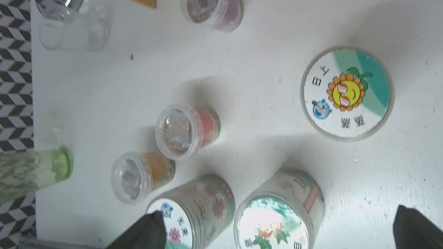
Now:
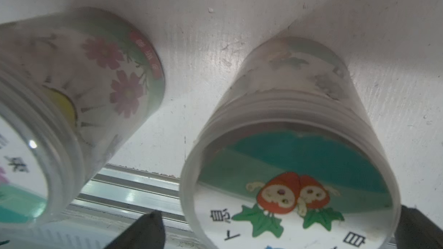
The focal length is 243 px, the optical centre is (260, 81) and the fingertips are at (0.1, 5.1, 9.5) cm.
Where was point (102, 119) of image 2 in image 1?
[209, 216]
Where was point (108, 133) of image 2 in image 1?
[211, 223]
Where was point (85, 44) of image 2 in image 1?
[204, 187]
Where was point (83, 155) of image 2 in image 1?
[203, 230]
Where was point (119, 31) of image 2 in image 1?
[216, 181]
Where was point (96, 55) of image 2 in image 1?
[208, 191]
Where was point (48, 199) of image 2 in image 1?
out of view
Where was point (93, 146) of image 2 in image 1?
[206, 228]
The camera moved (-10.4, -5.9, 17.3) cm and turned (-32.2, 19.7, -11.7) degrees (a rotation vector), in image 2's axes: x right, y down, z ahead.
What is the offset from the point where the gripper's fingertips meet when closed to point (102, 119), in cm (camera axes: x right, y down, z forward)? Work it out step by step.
Match in image 1: (209, 216)
Lens distortion: small, but non-square pixels can throw off triangulation
Estimated depth ~ 11.5 cm
Right of the camera ~ -7.6 cm
Down from the camera ~ 1.7 cm
From the fingertips = (right, down, depth) - fingertips = (-7.6, 1.7, 11.5) - (0.1, 5.1, 9.5) = (-7.7, -3.4, 2.0) cm
Would the fingertips close on that exact spot? no
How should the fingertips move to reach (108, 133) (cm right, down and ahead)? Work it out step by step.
Match in image 1: (211, 223)
Lens distortion: small, but non-square pixels can throw off triangulation
Estimated depth ~ 11.9 cm
Right of the camera ~ -7.5 cm
Down from the camera ~ 2.4 cm
From the fingertips = (right, down, depth) - fingertips = (-7.5, 2.4, 11.9) - (0.1, 5.1, 9.5) = (-7.6, -2.7, 2.4) cm
Would the fingertips close on that exact spot? no
